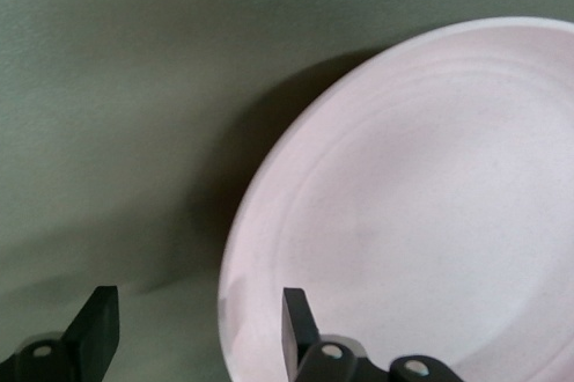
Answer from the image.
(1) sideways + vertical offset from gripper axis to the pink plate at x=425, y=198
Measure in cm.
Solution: The gripper should go 9.1 centimeters to the right and 4.3 centimeters up.
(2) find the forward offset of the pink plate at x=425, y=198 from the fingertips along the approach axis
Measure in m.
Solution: Approx. 0.022 meters.
